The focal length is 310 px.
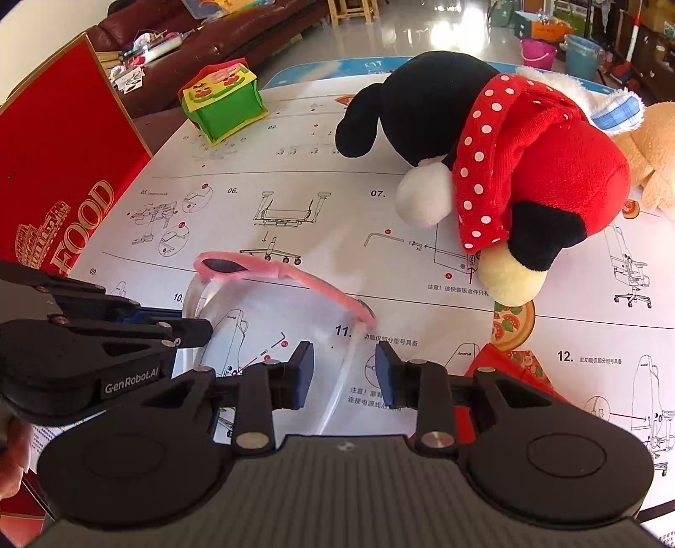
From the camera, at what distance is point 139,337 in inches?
4.59

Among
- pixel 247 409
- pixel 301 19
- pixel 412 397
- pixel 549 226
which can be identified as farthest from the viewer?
pixel 301 19

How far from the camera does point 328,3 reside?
1828 millimetres

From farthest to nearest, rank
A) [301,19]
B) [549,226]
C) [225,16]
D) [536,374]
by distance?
[301,19] > [225,16] > [536,374] > [549,226]

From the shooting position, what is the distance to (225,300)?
0.21 meters

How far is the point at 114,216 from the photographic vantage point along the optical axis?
0.938 ft

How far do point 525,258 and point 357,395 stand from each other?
114mm

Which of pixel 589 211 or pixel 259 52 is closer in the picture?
pixel 589 211

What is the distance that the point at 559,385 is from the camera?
0.14m

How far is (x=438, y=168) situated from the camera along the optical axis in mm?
145

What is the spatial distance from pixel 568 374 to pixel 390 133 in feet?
0.60

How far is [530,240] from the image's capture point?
133mm

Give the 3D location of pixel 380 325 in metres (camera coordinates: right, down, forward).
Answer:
(0.020, 0.030, 0.182)

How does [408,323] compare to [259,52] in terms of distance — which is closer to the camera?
[408,323]

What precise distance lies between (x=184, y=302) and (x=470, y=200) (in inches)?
7.53

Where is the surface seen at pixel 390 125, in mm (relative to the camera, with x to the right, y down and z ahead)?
(28, -93, 181)

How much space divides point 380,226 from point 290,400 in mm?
147

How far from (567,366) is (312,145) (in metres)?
0.28

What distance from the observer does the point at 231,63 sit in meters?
0.31

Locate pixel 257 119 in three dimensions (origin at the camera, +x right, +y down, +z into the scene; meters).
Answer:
(-0.104, -0.181, 0.329)

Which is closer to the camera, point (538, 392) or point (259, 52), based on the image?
point (538, 392)

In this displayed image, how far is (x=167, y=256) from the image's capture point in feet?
0.81

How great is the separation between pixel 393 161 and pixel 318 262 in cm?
11.2
